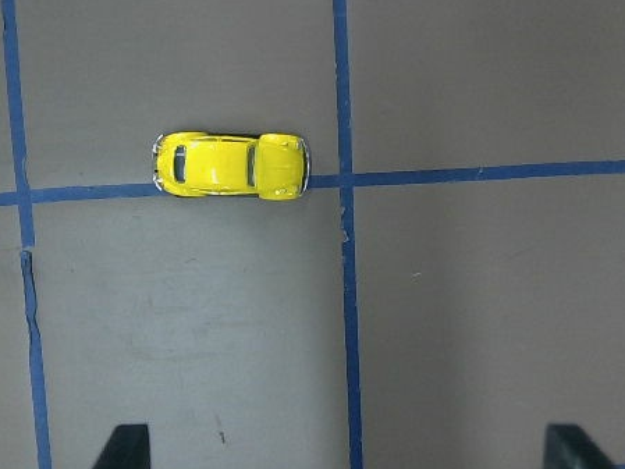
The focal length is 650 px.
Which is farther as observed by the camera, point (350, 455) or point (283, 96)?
point (350, 455)

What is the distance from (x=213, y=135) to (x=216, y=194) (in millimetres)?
44

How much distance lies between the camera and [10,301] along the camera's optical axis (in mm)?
484

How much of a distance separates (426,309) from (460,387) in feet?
0.221

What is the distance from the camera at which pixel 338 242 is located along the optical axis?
492 millimetres

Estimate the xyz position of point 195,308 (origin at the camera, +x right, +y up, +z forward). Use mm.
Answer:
(-89, -56, 493)

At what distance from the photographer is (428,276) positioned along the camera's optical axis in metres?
0.498

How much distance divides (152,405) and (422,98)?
0.312 metres

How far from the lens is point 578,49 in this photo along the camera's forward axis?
1.577 feet

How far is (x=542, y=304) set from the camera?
19.85 inches

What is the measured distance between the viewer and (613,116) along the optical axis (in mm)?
488

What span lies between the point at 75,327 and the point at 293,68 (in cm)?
25.6

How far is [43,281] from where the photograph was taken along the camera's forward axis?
484mm

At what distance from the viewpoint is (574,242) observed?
499 mm

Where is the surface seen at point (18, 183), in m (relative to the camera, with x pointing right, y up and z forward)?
(-0.219, 0.038, 0.474)

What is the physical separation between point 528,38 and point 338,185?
17.7 cm

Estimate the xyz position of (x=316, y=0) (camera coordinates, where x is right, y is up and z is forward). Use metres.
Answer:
(0.003, 0.172, 0.468)

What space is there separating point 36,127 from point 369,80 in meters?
0.249

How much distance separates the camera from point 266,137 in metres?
0.460

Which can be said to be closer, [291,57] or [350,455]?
[291,57]
